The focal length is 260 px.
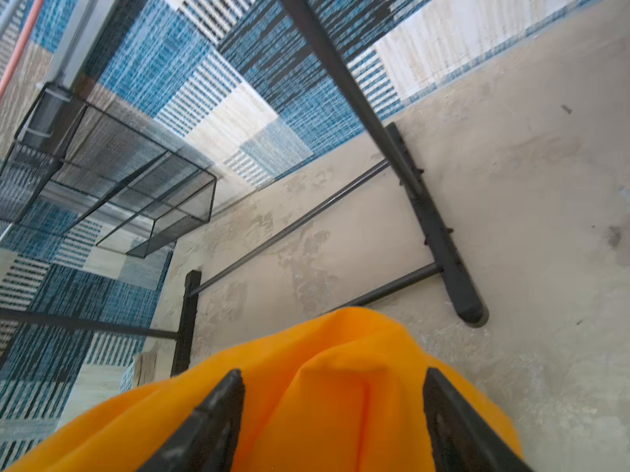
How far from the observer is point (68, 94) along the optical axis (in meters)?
0.474

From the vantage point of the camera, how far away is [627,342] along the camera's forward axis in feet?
0.646

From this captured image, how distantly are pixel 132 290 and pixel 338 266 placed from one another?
2.414ft

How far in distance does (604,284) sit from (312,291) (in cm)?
34.5

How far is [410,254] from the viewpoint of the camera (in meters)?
0.349

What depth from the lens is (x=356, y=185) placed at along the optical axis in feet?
1.497

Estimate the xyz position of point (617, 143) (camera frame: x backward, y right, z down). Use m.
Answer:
(-0.245, 0.305, -0.087)

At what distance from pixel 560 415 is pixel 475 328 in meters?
0.086

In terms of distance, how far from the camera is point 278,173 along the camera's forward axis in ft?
2.161

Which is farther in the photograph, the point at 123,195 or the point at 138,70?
the point at 123,195

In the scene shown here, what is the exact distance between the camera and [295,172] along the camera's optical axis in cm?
60.9

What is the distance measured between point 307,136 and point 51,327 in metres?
0.763

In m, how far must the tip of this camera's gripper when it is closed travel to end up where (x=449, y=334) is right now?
0.241

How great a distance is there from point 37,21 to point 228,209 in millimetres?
442

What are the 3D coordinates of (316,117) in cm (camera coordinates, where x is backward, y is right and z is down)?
(-52.7, 0.4, -22.0)

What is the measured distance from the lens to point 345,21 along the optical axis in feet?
1.274

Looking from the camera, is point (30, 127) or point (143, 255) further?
point (143, 255)

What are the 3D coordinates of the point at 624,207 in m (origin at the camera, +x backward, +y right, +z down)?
(-0.226, 0.287, -0.025)

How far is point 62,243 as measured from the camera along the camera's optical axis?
0.757 meters

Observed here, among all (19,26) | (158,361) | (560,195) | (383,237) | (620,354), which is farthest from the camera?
(158,361)

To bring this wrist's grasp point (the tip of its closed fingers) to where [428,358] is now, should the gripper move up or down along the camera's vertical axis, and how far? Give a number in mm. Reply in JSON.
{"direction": "down", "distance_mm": 32}

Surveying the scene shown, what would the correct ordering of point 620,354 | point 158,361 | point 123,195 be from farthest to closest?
point 123,195 → point 158,361 → point 620,354

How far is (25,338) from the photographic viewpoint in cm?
66.5

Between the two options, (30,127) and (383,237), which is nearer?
(383,237)

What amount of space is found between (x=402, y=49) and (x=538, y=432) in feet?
1.567

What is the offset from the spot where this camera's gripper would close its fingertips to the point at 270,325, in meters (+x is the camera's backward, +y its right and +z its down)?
(-0.377, -0.083, 0.097)

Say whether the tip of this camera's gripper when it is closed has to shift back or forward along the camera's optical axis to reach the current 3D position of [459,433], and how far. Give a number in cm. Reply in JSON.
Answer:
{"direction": "back", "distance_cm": 2.8}
